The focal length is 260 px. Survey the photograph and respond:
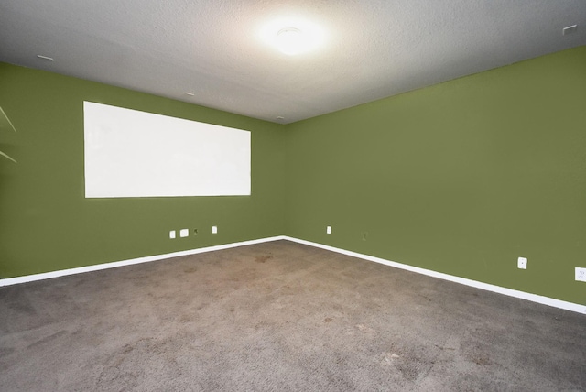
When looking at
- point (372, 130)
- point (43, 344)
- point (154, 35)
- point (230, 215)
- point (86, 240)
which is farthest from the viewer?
point (230, 215)

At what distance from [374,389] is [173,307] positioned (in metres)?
1.88

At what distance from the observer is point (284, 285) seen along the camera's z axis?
304 centimetres

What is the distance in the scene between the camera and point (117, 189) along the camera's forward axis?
3668 millimetres

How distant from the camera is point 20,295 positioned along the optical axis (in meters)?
2.69

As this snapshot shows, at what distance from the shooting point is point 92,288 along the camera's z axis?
287 cm

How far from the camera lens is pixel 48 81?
123 inches

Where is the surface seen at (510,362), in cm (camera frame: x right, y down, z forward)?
(144, 110, 171)

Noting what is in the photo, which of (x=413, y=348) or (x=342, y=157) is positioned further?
(x=342, y=157)

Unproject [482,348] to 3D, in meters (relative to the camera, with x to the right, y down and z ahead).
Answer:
(1.36, 1.09, 1.86)

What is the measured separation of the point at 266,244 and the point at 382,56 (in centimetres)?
375

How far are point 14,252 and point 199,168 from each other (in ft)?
8.01

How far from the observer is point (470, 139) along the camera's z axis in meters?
3.08

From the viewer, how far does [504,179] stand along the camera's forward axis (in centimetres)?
284

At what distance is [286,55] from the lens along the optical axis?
2641mm

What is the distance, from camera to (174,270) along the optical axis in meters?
3.53

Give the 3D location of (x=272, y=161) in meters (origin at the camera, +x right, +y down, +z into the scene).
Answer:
(-0.44, -0.73, 5.51)

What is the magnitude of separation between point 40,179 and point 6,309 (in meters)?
1.50

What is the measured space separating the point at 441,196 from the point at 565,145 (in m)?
1.21

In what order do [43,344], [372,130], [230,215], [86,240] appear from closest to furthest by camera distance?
[43,344]
[86,240]
[372,130]
[230,215]

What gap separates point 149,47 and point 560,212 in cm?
429

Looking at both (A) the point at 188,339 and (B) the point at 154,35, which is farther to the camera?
(B) the point at 154,35

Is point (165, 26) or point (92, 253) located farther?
point (92, 253)
